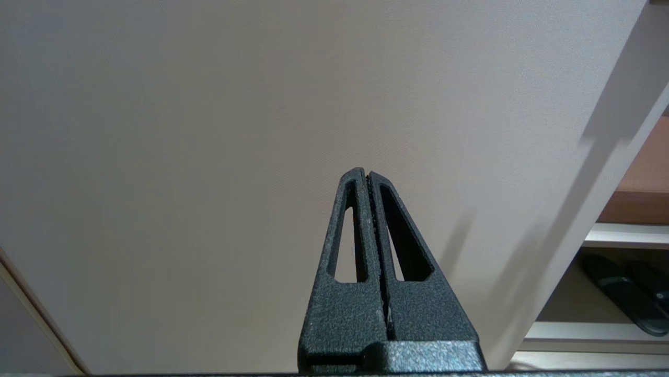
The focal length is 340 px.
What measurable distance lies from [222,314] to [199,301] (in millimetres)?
51

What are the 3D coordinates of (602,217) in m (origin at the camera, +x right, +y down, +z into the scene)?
(0.574, 0.052, 0.721)

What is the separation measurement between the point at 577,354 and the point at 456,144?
82.3 cm

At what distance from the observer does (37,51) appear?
37.1cm

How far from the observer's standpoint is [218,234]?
1.701 ft

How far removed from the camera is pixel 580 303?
959 mm

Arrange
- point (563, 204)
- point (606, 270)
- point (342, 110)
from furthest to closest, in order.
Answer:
point (606, 270)
point (563, 204)
point (342, 110)

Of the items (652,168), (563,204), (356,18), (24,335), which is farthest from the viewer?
(652,168)

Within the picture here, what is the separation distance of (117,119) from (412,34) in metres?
0.37

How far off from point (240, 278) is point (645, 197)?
81.9 cm

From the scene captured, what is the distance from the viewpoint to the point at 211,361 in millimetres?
700

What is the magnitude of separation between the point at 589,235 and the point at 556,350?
38.8 centimetres

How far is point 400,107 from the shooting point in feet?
1.38

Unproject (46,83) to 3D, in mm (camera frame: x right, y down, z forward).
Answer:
(-335, -127, 390)

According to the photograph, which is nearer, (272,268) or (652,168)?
(272,268)

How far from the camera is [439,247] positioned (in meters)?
0.55

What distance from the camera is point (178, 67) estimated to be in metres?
0.39

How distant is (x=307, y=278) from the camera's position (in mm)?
580

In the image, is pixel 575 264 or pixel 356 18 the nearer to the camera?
pixel 356 18

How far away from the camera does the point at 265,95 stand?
407 millimetres

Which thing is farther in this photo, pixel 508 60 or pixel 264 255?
pixel 264 255

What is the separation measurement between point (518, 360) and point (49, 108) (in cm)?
110.4

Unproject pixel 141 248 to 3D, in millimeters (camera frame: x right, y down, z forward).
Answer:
(-302, 86, 528)
